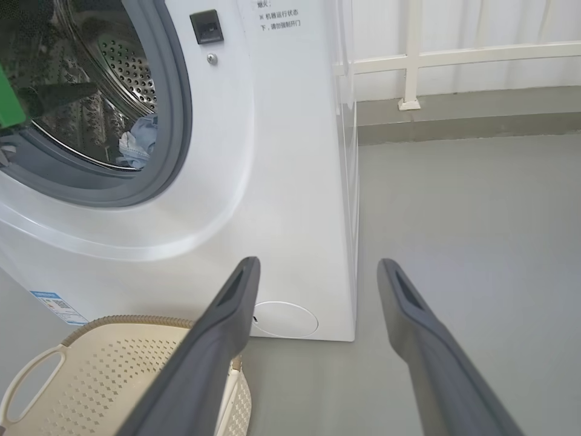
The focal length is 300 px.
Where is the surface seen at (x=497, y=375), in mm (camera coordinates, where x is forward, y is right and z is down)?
(404, 300, 228)

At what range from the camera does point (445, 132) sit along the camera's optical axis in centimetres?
87.9

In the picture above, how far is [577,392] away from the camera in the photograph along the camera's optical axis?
363 mm

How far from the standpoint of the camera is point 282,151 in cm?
26.8

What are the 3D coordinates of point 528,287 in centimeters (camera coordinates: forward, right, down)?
(49.4, 42.2, 12.4)

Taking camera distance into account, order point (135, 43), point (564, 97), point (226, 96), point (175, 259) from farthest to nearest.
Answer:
1. point (564, 97)
2. point (135, 43)
3. point (175, 259)
4. point (226, 96)

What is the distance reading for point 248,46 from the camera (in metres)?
0.219

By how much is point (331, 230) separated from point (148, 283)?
11.92 inches

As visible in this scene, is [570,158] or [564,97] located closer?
[570,158]

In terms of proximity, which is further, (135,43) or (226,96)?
(135,43)

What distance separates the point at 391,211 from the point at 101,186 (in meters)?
0.585

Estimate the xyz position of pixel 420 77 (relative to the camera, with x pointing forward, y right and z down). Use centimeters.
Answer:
(97.3, 44.2, -47.7)

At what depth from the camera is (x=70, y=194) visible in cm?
38.9

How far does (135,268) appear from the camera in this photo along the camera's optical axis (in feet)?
1.425

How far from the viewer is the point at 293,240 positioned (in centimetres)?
34.2

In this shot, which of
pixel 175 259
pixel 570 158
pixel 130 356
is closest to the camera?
pixel 175 259

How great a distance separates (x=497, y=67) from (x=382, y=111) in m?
0.393

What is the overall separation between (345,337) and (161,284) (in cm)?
29.8

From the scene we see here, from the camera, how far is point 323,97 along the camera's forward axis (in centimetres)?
23.1

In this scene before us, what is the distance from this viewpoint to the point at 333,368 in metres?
0.467

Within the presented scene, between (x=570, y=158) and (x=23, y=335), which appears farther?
(x=570, y=158)

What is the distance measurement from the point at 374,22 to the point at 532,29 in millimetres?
458

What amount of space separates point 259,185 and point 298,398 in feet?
1.126
